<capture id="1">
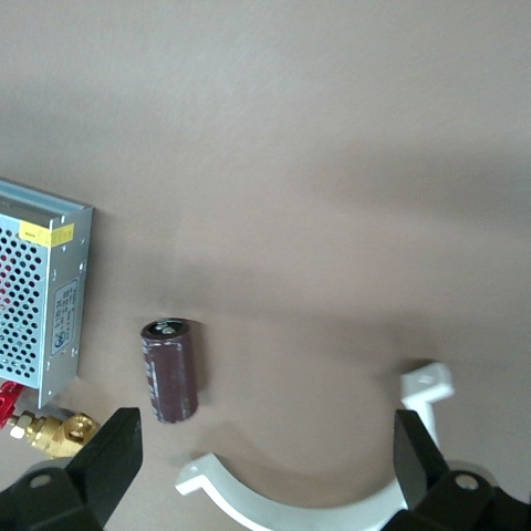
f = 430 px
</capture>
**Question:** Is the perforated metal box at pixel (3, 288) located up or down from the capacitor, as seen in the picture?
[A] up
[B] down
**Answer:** A

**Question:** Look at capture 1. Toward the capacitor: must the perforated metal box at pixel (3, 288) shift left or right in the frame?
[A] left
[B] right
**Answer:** B

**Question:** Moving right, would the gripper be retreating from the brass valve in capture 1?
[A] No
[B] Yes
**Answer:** B

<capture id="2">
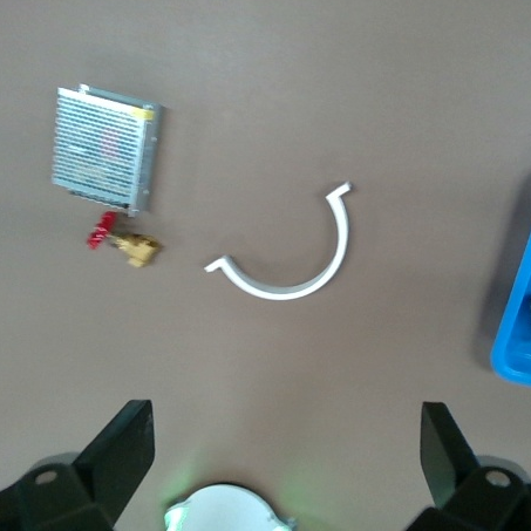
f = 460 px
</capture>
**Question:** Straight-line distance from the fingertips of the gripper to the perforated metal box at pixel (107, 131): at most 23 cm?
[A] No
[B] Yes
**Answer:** A

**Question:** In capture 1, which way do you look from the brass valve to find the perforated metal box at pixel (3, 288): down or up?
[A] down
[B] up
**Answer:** B

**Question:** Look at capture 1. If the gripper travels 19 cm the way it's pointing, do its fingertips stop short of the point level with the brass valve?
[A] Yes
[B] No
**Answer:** B

